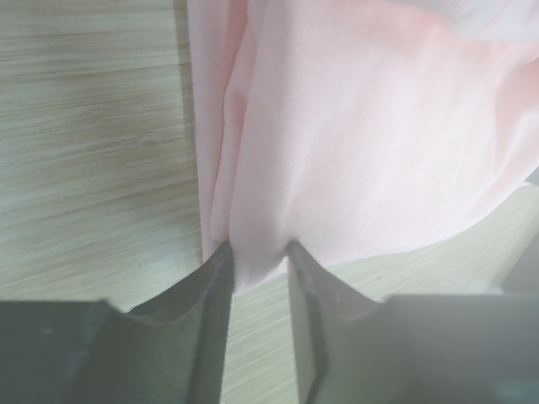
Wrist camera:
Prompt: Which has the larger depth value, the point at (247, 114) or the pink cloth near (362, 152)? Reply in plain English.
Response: Looks like the pink cloth near (362, 152).

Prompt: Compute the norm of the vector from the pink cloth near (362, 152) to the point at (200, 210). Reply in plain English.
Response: I'd say 7.2 cm.

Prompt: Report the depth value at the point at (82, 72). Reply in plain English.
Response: The depth is 8.9 cm.

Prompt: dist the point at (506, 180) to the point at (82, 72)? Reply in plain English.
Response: Close to 21.7 cm.

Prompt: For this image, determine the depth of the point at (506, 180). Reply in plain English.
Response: Somewhere near 19.2 cm.

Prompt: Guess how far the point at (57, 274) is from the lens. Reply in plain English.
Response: About 12.1 cm.

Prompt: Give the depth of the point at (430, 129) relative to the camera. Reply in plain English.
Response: It's about 15.8 cm away.

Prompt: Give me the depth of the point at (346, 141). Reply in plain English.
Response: The depth is 13.3 cm.

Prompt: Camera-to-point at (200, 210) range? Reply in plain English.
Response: Somewhere near 13.6 cm.

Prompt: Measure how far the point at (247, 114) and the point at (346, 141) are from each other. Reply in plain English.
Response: Roughly 4.5 cm.

